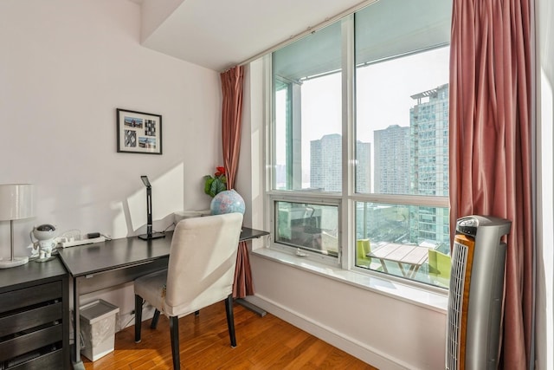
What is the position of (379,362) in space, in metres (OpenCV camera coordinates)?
(0.68, 1.18, 1.85)

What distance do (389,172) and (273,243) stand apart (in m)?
1.38

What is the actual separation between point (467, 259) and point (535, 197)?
1.54 ft

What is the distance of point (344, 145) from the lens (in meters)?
2.15

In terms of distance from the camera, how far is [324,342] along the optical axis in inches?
84.2

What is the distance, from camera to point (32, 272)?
1.60 m

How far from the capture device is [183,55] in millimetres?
2615

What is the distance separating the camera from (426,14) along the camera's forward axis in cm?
178

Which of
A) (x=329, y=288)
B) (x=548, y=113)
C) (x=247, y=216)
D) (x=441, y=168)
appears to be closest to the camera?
(x=548, y=113)

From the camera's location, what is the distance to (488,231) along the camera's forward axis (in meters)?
1.14

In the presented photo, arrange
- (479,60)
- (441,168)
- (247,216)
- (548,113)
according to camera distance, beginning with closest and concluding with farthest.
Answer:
(548,113)
(479,60)
(441,168)
(247,216)

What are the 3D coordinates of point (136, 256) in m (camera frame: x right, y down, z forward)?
(-0.91, 0.47, 1.79)

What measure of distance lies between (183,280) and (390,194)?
59.0 inches

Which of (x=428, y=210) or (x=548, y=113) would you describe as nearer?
(x=548, y=113)

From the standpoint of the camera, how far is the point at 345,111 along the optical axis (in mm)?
2152

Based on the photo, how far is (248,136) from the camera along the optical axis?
2777mm

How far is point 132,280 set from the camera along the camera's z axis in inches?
93.9

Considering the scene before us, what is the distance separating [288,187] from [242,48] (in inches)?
52.4

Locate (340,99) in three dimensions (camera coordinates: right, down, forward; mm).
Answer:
(510, -687, 2221)

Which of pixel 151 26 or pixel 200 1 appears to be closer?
pixel 200 1

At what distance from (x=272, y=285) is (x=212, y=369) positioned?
35.5 inches

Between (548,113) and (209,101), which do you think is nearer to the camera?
(548,113)

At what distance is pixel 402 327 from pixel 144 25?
3017mm
